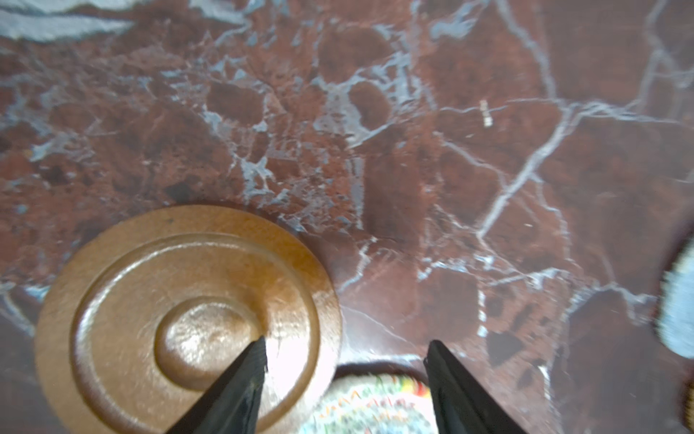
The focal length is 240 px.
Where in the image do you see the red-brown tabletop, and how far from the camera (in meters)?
(488, 169), 0.125 meters

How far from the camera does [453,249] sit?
5.04 inches

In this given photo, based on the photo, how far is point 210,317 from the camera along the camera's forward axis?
99 millimetres

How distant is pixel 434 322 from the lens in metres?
0.133

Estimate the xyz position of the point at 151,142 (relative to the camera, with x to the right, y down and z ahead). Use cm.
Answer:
(-7.3, -2.6, 9.1)

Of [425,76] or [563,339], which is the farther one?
[563,339]

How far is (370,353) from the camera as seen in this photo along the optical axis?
0.127 metres

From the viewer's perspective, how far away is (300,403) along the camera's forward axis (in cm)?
11.2

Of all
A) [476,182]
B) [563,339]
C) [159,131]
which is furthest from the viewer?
[563,339]

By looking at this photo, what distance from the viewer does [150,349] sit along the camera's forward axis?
0.096 m

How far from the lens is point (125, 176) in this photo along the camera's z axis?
91 millimetres

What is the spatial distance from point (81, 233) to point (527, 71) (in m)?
0.204

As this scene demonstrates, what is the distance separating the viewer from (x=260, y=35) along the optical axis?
0.093 m

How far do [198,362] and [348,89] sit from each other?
0.124 metres

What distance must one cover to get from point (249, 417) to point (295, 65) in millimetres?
121

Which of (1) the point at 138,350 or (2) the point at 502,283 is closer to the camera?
(1) the point at 138,350

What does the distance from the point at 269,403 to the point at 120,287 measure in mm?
75

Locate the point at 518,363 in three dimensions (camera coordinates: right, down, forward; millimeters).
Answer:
(108, 86, 153)

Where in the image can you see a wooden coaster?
(188, 319)
